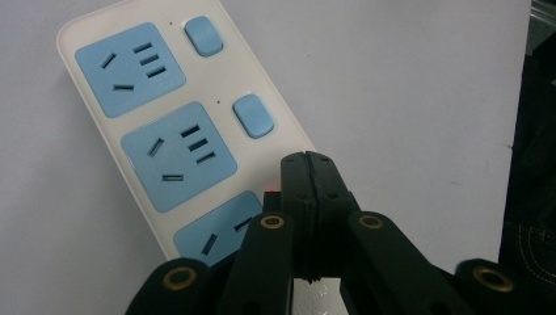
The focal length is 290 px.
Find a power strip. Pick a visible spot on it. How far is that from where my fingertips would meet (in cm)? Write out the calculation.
Where the fingertips would meet: at (302, 176), depth ≈ 11.4 cm
Power strip: at (201, 130), depth ≈ 11.3 cm
Ahead = object depth − fingertip depth = 11.3 − 11.4 = -0.1 cm
Right of the fingertips ≈ -4.0 cm
Down from the fingertips ≈ -1.8 cm
Total distance = √(ahead² + right² + down²) = √((-0.1)² + (-4.0)² + (-1.8)²) = 4.4 cm
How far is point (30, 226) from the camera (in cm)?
12.5
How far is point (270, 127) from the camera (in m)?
0.12
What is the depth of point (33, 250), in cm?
12.3
